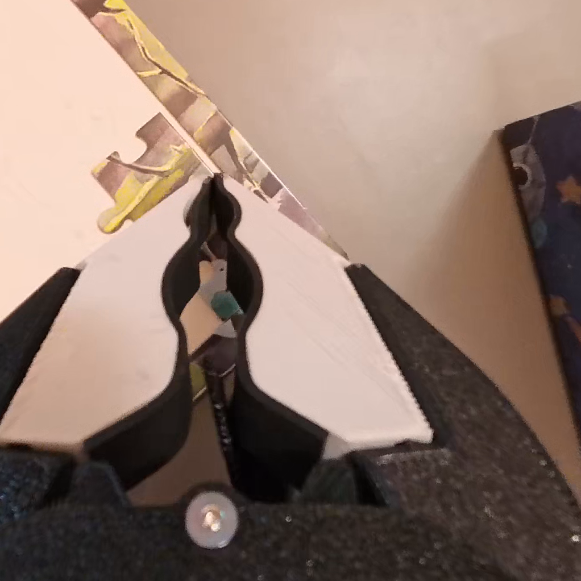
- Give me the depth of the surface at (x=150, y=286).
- approx. 8.7 centimetres
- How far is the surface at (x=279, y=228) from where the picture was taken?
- approx. 10.7 centimetres
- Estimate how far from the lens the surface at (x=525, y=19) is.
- approx. 16.2 centimetres
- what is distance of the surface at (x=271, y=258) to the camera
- approx. 9.8 centimetres
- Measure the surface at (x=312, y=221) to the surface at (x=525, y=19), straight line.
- approx. 10.1 centimetres
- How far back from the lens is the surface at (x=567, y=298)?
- approx. 16.8 centimetres
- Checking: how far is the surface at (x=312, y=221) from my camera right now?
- approx. 15.9 centimetres
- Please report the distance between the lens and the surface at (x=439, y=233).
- approx. 16.8 centimetres
